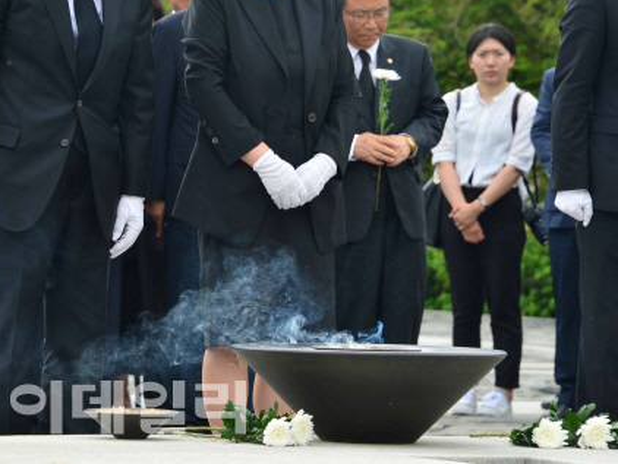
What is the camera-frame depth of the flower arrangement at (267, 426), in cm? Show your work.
Opposite edges: (221, 419), (314, 430)
Physical size across the view ≈ 30.4 cm
Size in the image = √((314 - 221)² + (430 - 419)²) = 94 px
Focal length ≈ 2730 px
Depth = focal length × physical size / size in the image = 2730 × 30.4 / 94 = 882.9 cm
